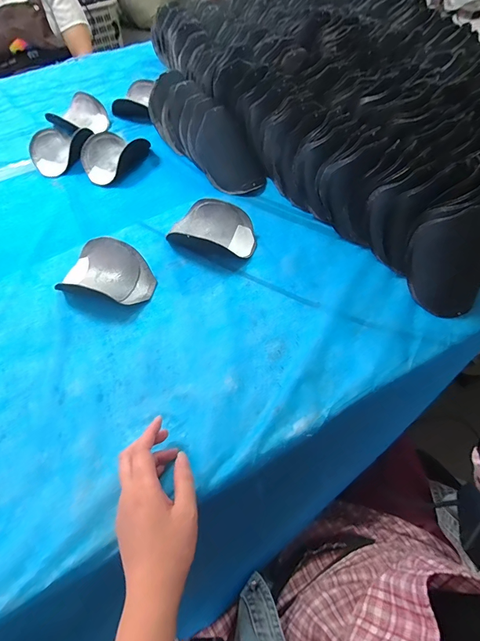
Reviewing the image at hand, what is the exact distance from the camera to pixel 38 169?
0.667 metres

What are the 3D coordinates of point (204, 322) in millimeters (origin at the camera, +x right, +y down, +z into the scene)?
(-48, 3, 463)

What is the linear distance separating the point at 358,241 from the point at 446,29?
469 millimetres

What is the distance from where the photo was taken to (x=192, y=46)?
2.313ft

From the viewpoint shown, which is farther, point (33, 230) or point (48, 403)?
point (33, 230)

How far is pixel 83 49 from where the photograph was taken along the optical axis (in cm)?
113.6

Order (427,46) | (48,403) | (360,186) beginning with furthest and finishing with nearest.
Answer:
(427,46) > (360,186) > (48,403)

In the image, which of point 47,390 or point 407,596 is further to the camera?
point 47,390

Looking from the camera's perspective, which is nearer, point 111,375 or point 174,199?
point 111,375

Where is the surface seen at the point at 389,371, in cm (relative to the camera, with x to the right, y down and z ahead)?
(18.6, 6.3, 42.1)

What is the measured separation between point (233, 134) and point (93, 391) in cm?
47.6

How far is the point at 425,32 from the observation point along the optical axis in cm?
62.4

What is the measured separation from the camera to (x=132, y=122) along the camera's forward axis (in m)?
0.768

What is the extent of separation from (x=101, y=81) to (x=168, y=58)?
0.194 m

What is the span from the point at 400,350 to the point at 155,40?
3.183 ft

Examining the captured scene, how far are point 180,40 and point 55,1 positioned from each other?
0.723 m

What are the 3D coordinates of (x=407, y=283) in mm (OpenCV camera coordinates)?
(235, -52, 477)

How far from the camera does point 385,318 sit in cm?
45.5

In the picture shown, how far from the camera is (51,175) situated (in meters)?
0.658

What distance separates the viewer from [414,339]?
438mm

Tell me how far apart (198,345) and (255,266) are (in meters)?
0.157

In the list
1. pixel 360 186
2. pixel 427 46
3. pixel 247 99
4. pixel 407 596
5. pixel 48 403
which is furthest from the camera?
pixel 427 46

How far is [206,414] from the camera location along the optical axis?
39.2 centimetres
